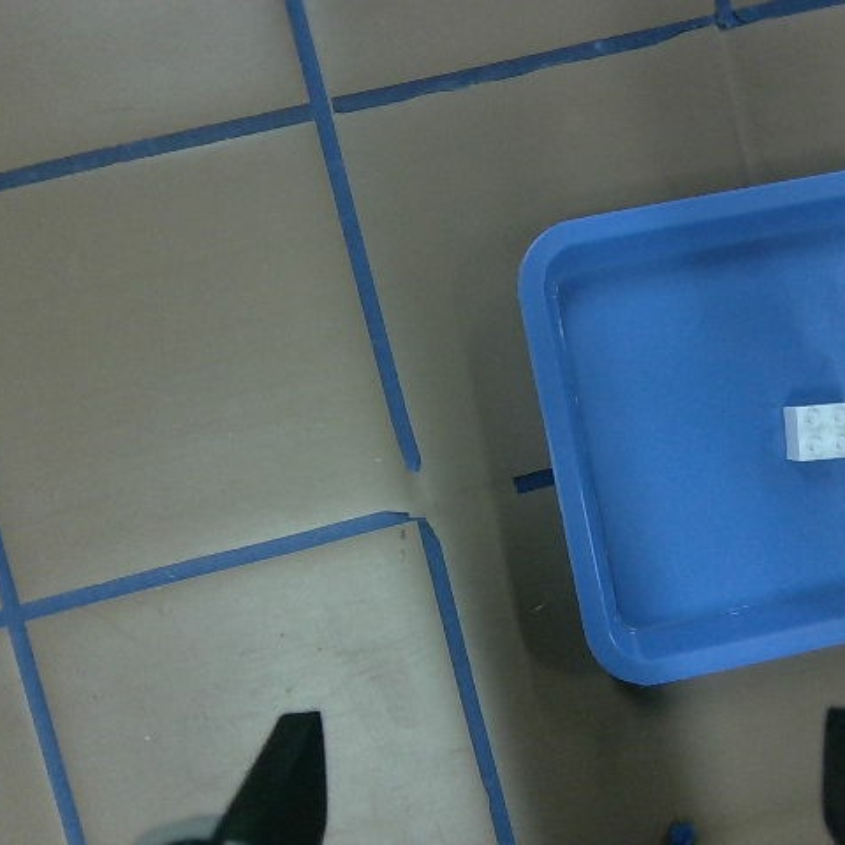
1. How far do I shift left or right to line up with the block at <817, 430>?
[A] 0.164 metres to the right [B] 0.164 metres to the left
A
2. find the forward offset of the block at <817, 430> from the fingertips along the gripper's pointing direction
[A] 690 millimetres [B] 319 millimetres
B
